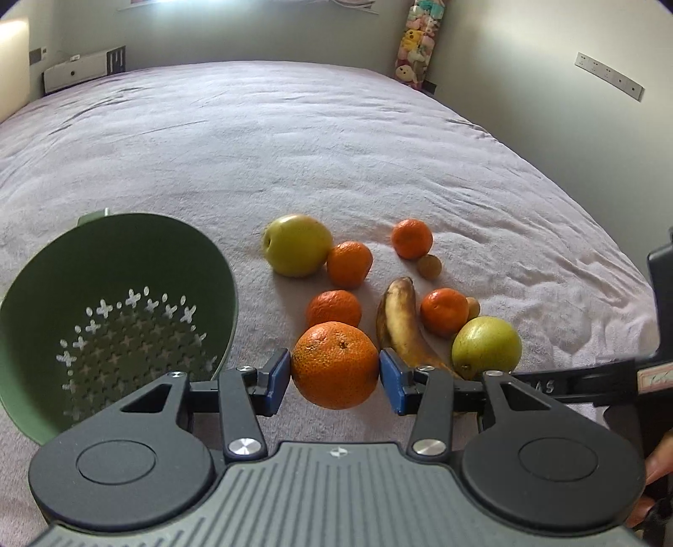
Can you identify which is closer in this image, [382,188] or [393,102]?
[382,188]

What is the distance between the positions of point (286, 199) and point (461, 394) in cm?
35.1

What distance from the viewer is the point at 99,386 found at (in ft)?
0.62

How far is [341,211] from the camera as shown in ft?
1.28

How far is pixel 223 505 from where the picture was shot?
0.04 metres

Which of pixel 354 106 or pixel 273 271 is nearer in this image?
pixel 273 271

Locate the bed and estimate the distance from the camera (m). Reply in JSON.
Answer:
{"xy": [337, 138], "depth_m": 0.568}

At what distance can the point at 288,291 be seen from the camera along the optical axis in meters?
0.29

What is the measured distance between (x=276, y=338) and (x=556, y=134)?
184.7 centimetres

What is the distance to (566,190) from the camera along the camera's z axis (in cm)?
133.8

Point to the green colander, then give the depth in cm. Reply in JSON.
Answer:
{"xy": [114, 302], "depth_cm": 23.8}

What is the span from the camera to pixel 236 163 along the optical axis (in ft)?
1.46

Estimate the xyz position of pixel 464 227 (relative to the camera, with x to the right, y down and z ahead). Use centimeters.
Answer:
(18.1, -7.7, 42.2)

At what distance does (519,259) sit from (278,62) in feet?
4.51

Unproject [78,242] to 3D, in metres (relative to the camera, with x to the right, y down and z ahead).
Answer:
(-0.217, -0.032, 0.194)

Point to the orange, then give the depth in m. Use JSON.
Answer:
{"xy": [335, 364], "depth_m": 0.137}

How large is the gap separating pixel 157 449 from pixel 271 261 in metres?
0.25

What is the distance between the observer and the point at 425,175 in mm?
517

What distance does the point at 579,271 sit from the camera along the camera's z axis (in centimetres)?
42.1

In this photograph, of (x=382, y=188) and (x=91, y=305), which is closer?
(x=91, y=305)
